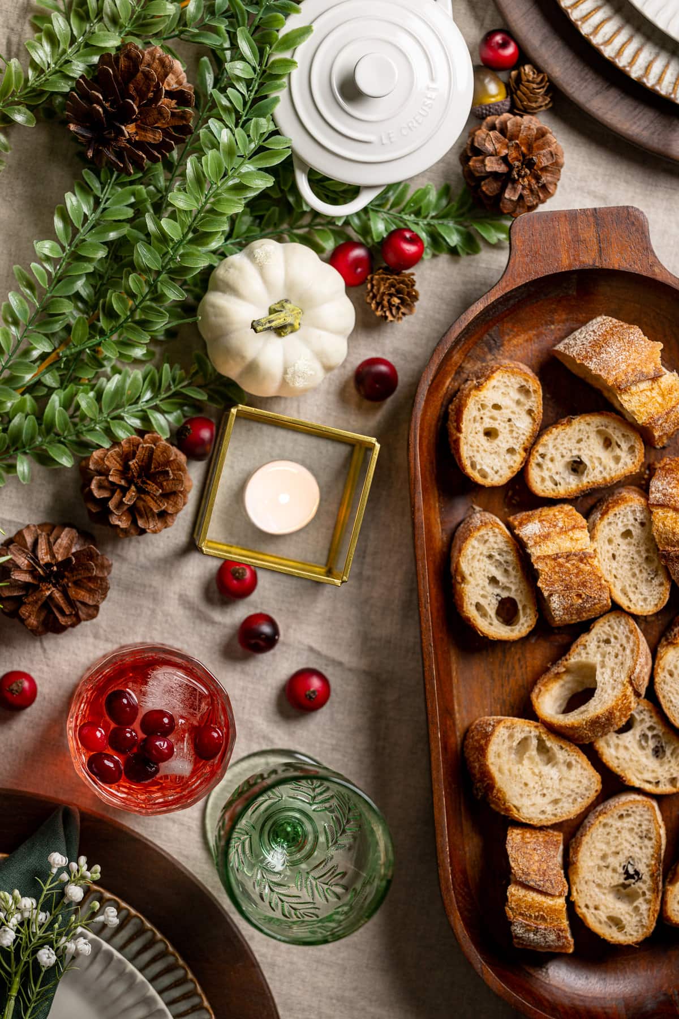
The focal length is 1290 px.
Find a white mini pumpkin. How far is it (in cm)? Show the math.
Position in the image: (276, 318)
Edge pixels: (248, 247), (304, 392)
Size in pixels = √((304 − 248)² + (392 − 247)²) = 155 px
True size ≈ 7.5 cm
Depth = focal length × true size ÷ size in pixels = 1290 × 7.5 ÷ 155 = 62.4 cm
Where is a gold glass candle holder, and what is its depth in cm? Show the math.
Position in the image: (319, 458)
Edge pixels: (209, 474), (364, 513)
Size in pixels = √((364 − 209)² + (513 − 474)²) = 160 px
True size ≈ 8.2 cm
Depth = focal length × true size ÷ size in pixels = 1290 × 8.2 ÷ 160 = 66.1 cm
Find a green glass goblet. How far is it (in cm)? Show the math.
Position in the image: (297, 848)
Edge pixels: (232, 764), (360, 925)
Size in pixels = √((360 − 232)² + (925 − 764)²) = 206 px
True size ≈ 9.8 cm
Depth = focal length × true size ÷ size in pixels = 1290 × 9.8 ÷ 206 = 61.4 cm
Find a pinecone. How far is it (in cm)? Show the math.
Position in the image: (131, 107)
Edge pixels: (86, 146), (180, 64)
Size in pixels = √((180 − 86)² + (146 − 64)²) = 125 px
True size ≈ 5.7 cm
Depth = focal length × true size ÷ size in pixels = 1290 × 5.7 ÷ 125 = 58.8 cm
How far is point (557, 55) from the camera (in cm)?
65.4
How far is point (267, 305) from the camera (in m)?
0.622
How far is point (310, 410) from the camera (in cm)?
66.7
